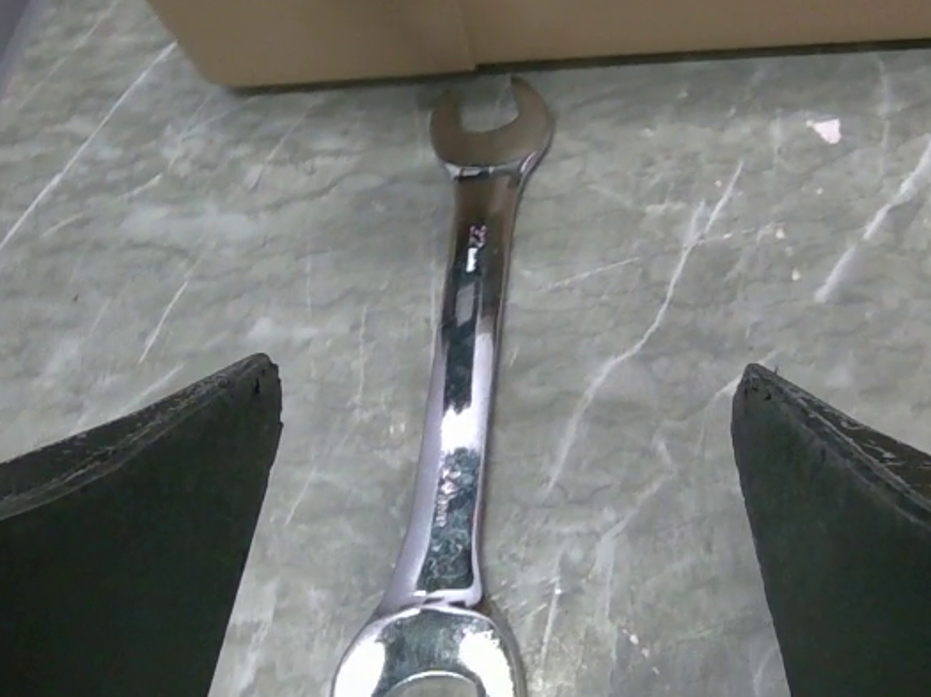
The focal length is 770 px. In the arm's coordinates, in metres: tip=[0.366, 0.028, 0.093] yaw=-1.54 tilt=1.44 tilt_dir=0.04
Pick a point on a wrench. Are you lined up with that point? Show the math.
Wrench: at (437, 635)
Going straight down, the gripper lands at: (537, 495)
Offset right in the image ~ -0.026 m
Offset up in the image ~ -0.037 m
Image right, in the arm's axes = (cos(yaw), sin(yaw)) = (cos(-1.54), sin(-1.54)) = (0.031, -1.000)
Image up, in the arm's axes = (-sin(yaw), cos(yaw)) = (1.000, 0.031)
Move = offset right * image right + offset up * image up = -0.026 * (0.031, -1.000) + (-0.037) * (1.000, 0.031) = (-0.038, 0.025) m
New position = tip + move = (0.366, 0.028) + (-0.038, 0.025) = (0.328, 0.053) m
Distance to move = sqrt((-0.038)**2 + 0.025**2) = 0.045 m
Lined up (within 0.02 m)? 0.045 >= 0.02, so no
